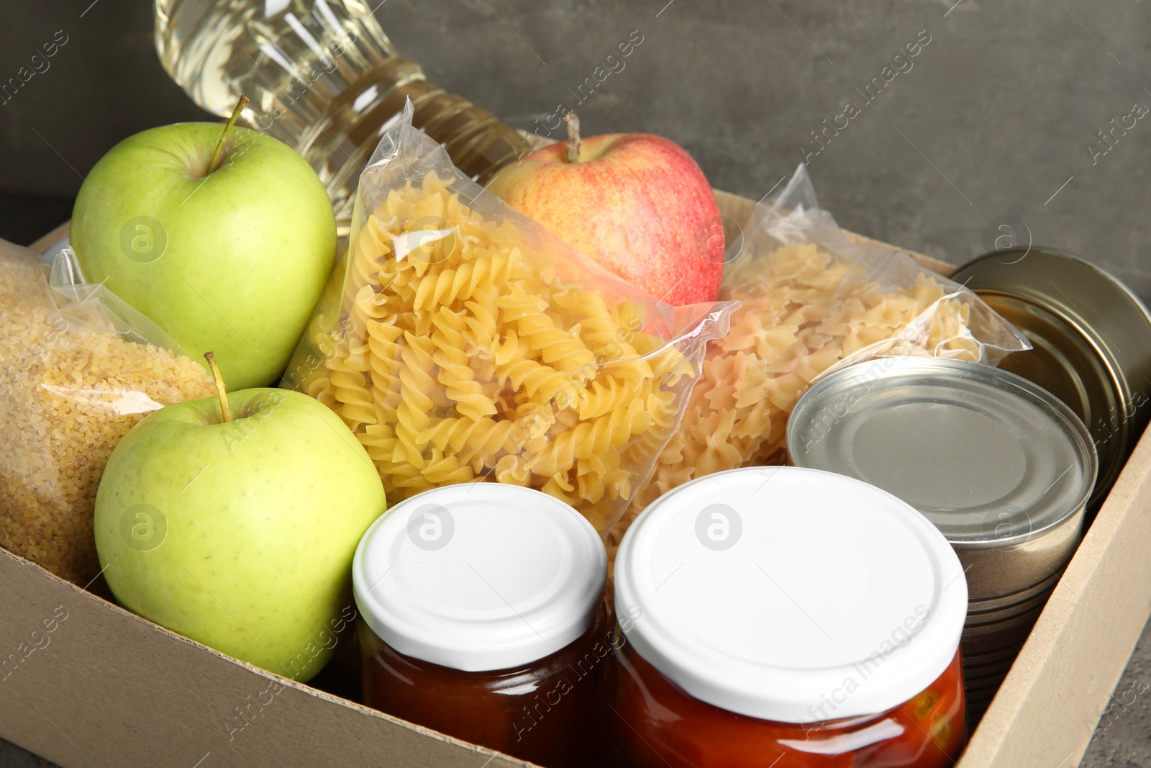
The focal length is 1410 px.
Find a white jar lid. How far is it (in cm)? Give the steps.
Position in the image: (788, 594)
Edge pixels: (616, 570), (965, 615)
Span in pixels = √((965 − 616)² + (615 − 570)²) = 352 px
True span ≈ 8.0 cm
Depth = focal length × true span / span in pixels = 1410 × 8.0 / 352 = 32.0 cm
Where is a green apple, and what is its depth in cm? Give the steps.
Position in the image: (239, 525)
Edge pixels: (128, 435), (347, 610)
Span in pixels = √((347 − 128)² + (610 − 435)²) = 280 px
True span ≈ 7.1 cm
Depth = focal length × true span / span in pixels = 1410 × 7.1 / 280 = 35.8 cm
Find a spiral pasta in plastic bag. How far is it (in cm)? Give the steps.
Position in the image: (490, 345)
Edge pixels: (342, 258), (663, 445)
Span in pixels = √((663 − 342)² + (445 − 258)²) = 371 px
True span ≈ 10.5 cm
Depth = focal length × true span / span in pixels = 1410 × 10.5 / 371 = 39.9 cm
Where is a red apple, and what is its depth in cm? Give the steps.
Position in the image: (626, 209)
Edge pixels: (525, 157), (721, 258)
Span in pixels = √((721 − 525)² + (258 − 157)²) = 220 px
True span ≈ 6.9 cm
Depth = focal length × true span / span in pixels = 1410 × 6.9 / 220 = 44.2 cm
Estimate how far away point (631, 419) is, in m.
0.39
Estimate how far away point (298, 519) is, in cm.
35.7
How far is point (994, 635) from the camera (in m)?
0.37
